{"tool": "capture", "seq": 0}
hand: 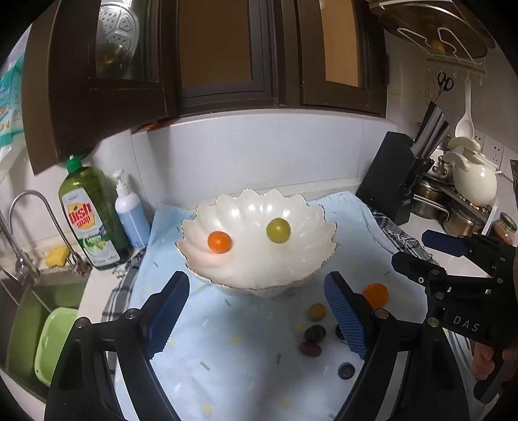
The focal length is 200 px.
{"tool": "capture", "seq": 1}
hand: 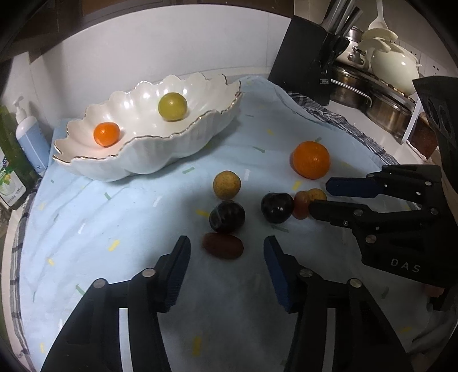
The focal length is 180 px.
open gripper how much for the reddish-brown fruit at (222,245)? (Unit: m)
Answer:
0.020 m.
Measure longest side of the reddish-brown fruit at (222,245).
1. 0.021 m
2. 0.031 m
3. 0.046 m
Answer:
2. 0.031 m
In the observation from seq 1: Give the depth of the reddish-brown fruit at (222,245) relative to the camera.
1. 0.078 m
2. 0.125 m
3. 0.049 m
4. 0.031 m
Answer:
2. 0.125 m
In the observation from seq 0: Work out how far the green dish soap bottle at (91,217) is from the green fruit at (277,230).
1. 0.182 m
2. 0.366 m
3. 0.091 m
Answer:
2. 0.366 m
